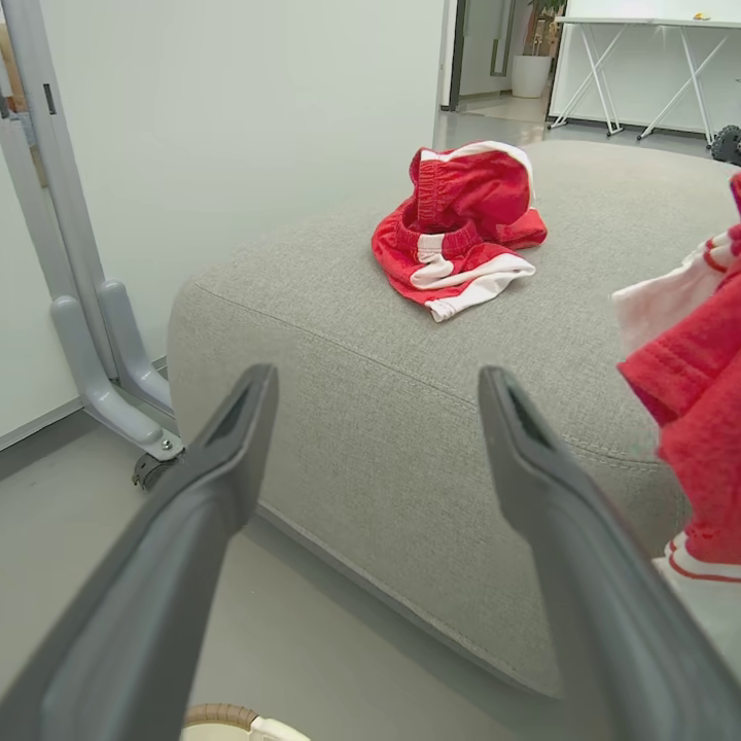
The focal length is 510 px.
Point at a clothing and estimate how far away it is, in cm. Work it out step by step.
Pixel: (447, 240)
Endpoints: (377, 258), (532, 191)
Size in pixels = sqrt((532 - 377)^2 + (258 - 191)^2) = 169 px
Actual size: about 14.4 cm
Distance from the camera = focal length * actual size / size in pixels = 510 * 14.4 / 169 = 43.5 cm
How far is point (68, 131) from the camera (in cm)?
62.6
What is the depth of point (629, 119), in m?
3.369
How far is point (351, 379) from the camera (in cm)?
40.3
